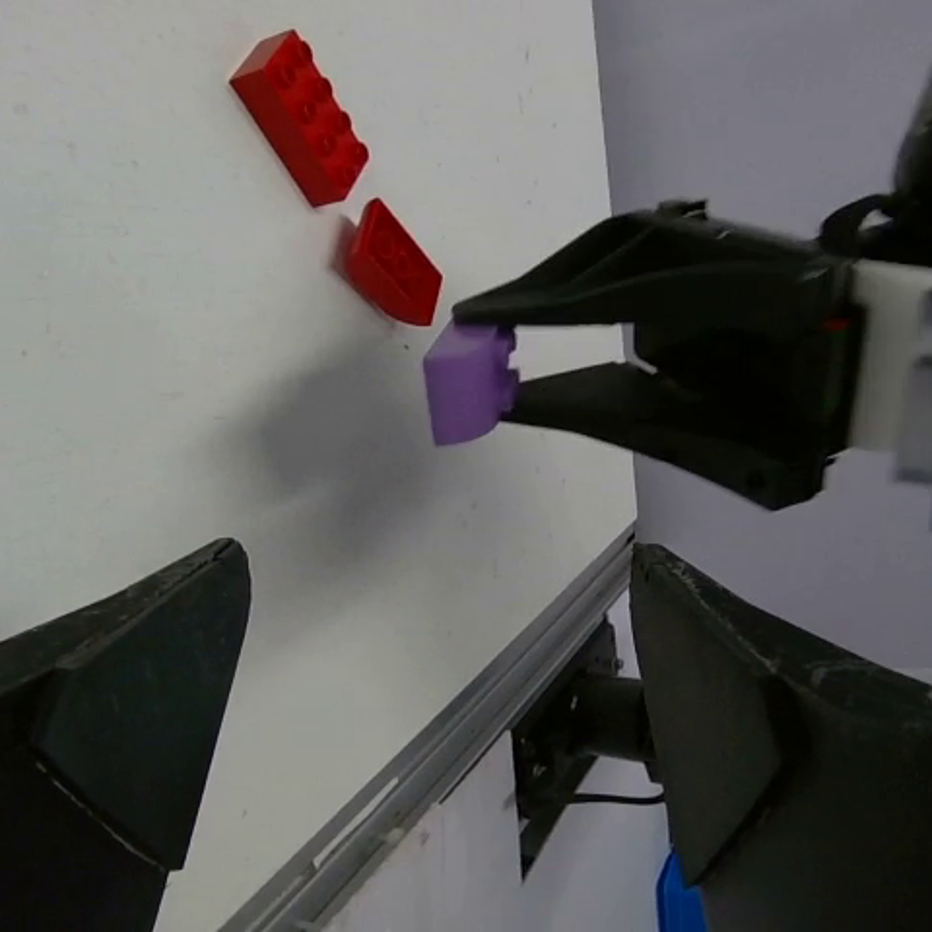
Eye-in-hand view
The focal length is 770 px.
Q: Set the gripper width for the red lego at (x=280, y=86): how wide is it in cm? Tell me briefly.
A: 3.4 cm
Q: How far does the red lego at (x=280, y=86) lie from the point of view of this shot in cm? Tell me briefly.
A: 30.7 cm from the camera.
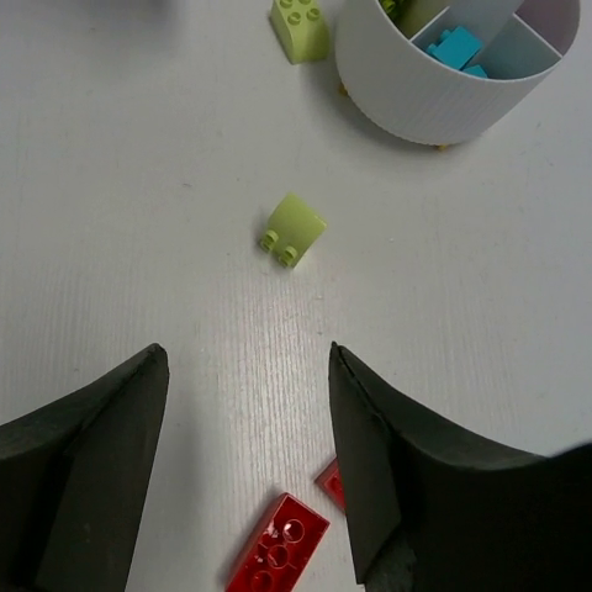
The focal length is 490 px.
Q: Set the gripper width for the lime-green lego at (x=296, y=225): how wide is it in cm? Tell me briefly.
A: 3.1 cm
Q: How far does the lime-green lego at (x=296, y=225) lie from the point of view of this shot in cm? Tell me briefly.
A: 30.1 cm from the camera.
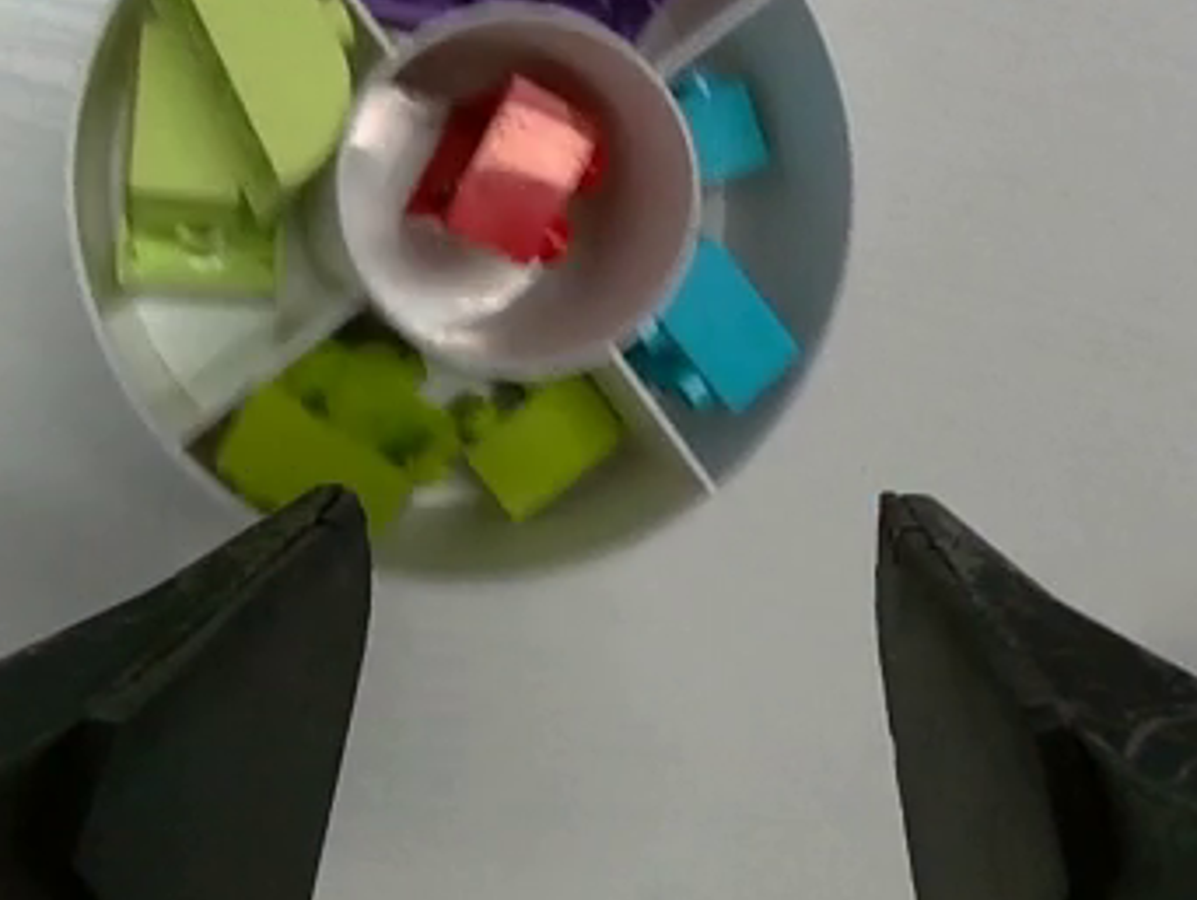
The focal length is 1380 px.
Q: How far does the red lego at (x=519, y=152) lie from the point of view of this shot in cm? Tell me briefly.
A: 24.3 cm from the camera.
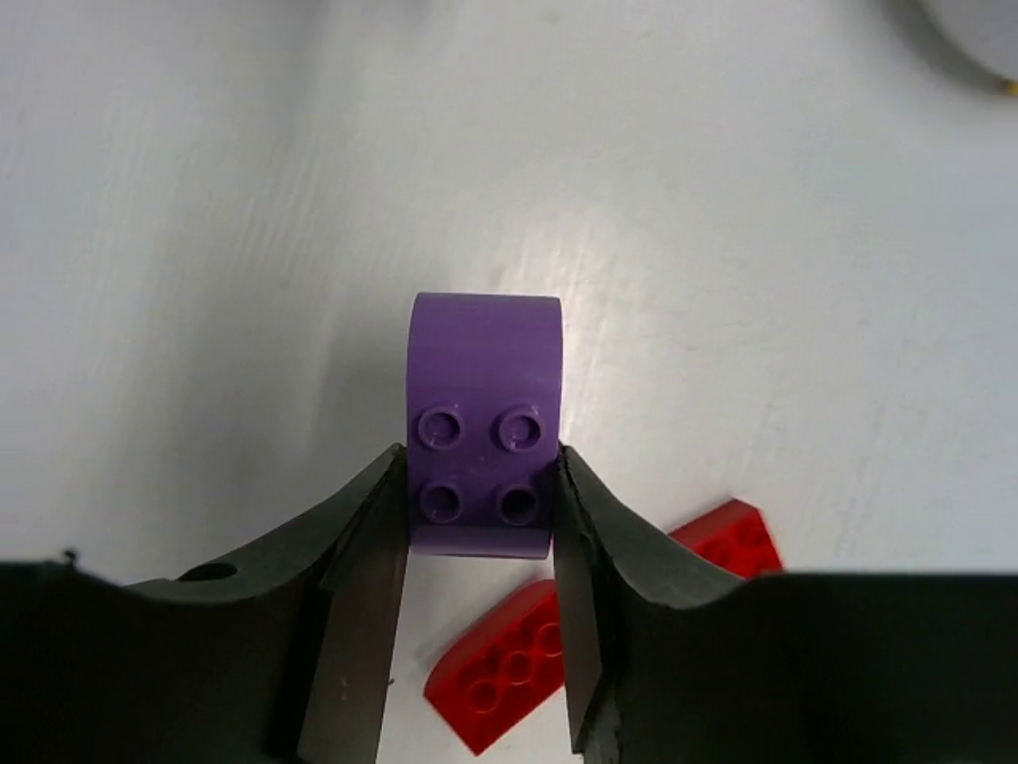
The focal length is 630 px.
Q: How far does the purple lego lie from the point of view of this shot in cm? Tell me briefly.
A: 12.8 cm from the camera.
